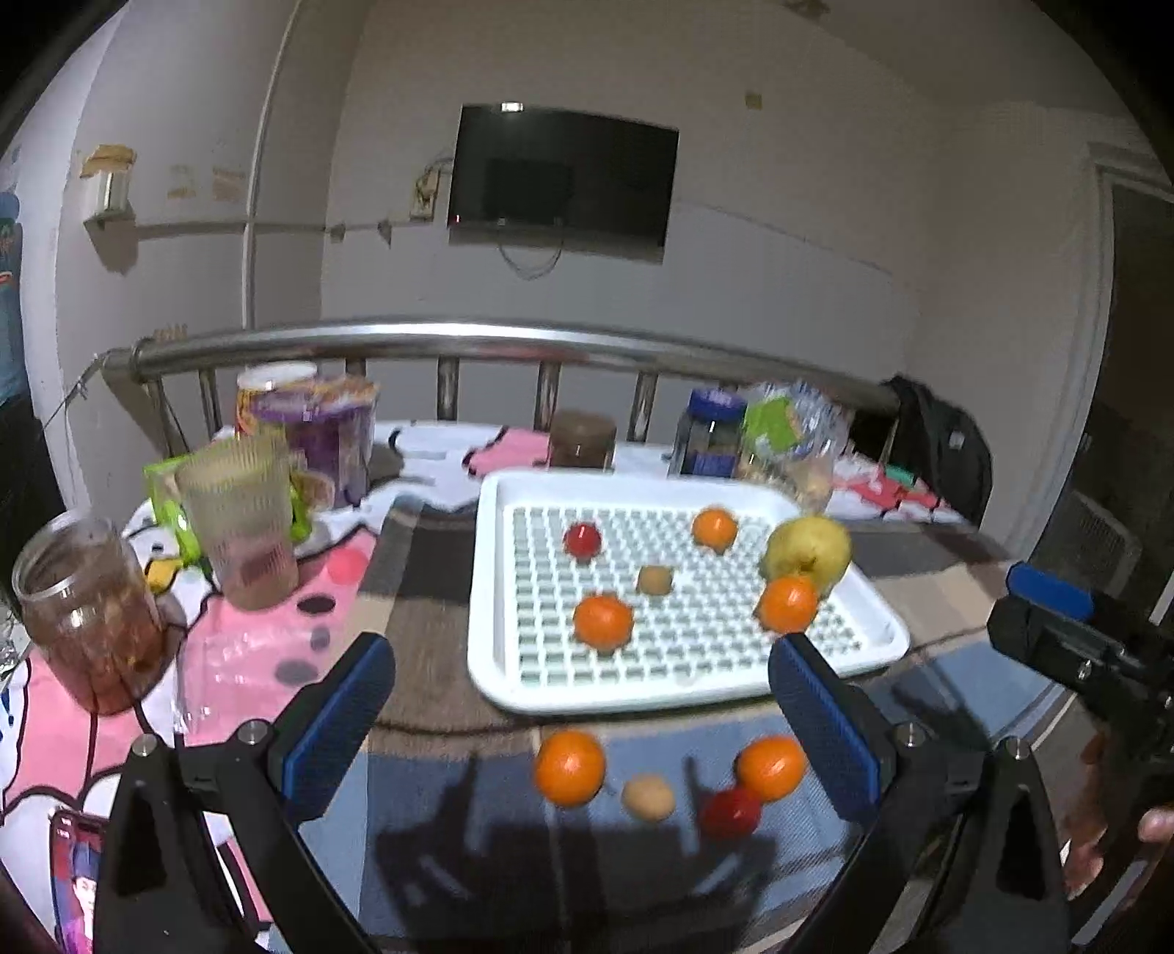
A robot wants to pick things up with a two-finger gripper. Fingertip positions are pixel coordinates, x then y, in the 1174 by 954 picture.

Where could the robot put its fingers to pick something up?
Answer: [[540, 544], [622, 554]]

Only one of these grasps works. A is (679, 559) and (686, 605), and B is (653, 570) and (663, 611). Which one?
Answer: B

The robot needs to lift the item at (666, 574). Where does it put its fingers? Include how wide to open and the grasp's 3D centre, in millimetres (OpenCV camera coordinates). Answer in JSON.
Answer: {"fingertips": [[609, 584], [694, 592]], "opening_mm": 65, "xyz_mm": [54, 61, 325]}

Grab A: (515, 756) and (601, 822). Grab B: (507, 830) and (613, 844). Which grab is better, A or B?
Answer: A

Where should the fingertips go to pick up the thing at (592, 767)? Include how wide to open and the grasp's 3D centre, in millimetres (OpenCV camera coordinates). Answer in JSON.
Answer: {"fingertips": [[514, 765], [621, 792]], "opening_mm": 55, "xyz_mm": [-6, 135, 193]}

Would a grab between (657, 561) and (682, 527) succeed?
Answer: No

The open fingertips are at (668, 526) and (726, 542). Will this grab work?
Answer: No

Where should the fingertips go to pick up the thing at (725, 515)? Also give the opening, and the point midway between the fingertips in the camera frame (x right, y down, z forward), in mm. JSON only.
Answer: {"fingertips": [[671, 520], [756, 553]], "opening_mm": 84, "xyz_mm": [120, 28, 394]}

